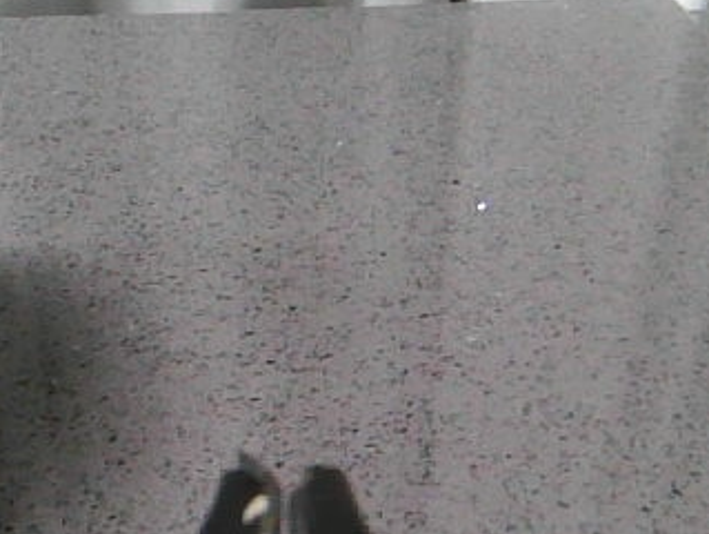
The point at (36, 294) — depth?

387 millimeters.

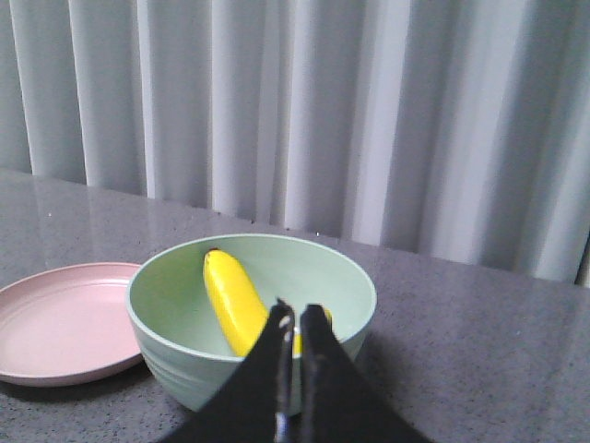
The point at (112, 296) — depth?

502 millimeters.

